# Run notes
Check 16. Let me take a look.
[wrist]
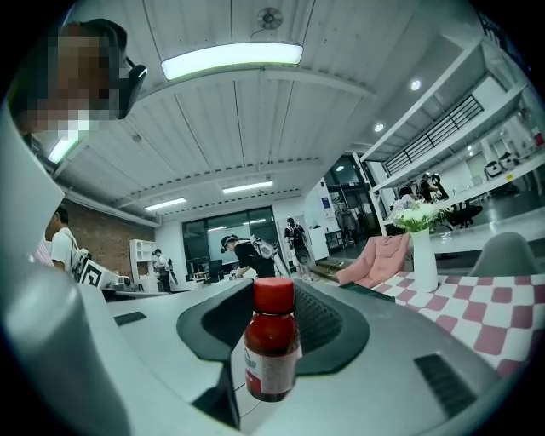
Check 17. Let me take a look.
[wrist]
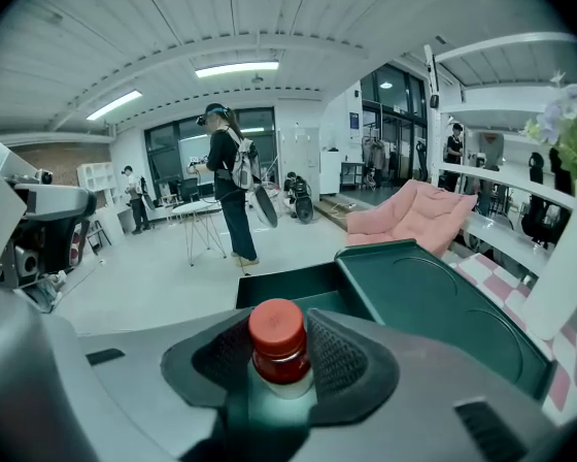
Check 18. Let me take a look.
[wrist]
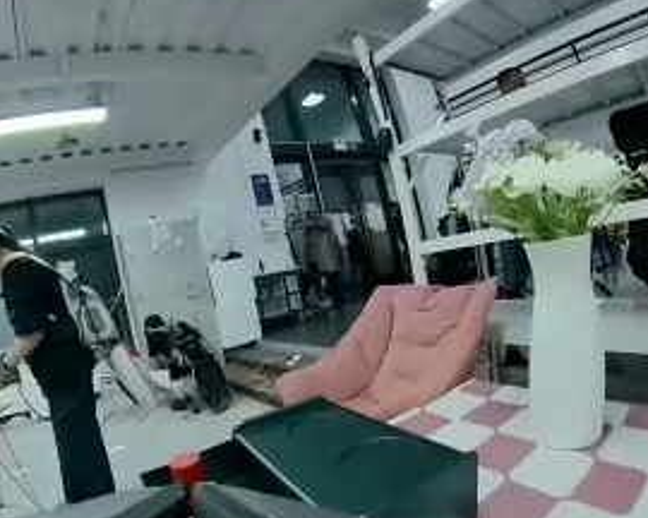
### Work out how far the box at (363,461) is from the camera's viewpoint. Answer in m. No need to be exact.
0.3

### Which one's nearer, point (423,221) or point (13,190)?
point (13,190)

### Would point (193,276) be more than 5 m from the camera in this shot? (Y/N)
N

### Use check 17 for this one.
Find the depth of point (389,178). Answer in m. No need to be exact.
4.8

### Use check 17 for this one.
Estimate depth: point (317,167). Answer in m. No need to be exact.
3.6

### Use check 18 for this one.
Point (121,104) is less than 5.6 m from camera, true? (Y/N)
Y

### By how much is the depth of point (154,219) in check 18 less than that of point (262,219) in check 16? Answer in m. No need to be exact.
1.0

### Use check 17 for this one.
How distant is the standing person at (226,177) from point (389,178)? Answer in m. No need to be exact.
5.5

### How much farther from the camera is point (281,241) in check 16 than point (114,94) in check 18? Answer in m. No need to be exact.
1.5

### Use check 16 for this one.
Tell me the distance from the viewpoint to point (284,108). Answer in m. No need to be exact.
1.6

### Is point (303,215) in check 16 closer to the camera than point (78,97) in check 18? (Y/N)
N

